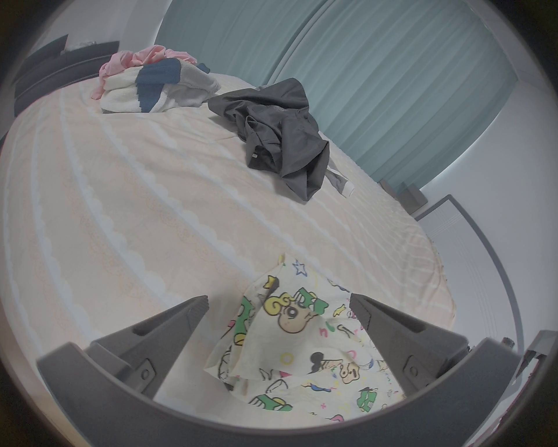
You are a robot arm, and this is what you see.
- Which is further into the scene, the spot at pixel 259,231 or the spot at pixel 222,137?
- the spot at pixel 222,137
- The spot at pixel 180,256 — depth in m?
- around 0.136 metres
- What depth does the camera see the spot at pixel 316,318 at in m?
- around 0.122 metres
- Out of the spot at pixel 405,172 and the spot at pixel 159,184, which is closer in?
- the spot at pixel 159,184
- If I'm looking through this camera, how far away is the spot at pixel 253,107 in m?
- around 0.263 metres
